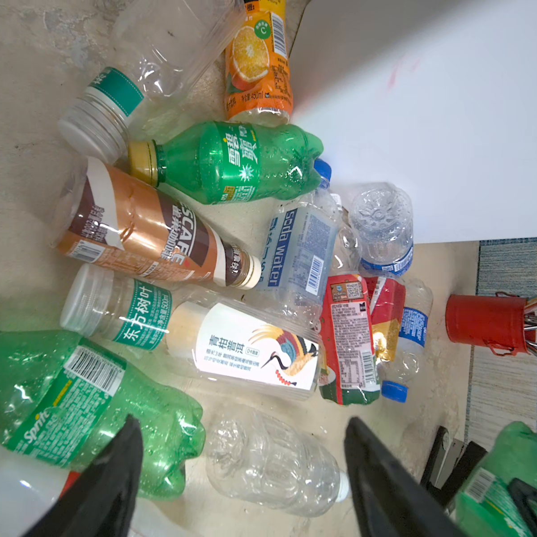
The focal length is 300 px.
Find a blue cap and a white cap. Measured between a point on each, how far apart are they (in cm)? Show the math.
Blue cap: pixel (395, 392), depth ≈ 38.9 cm
White cap: pixel (85, 306), depth ≈ 17.4 cm
Gap across the image ≈ 31.9 cm
Depth gap = 38.9 - 17.4 = 21.5 cm
Straight-line distance = √(gap across the image² + depth gap²) = √(31.9² + 21.5²) = 38.5 cm
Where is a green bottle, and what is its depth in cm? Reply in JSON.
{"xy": [58, 392], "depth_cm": 15.8}
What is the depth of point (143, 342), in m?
0.195
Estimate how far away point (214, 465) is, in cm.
24.9
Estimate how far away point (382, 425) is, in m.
0.437
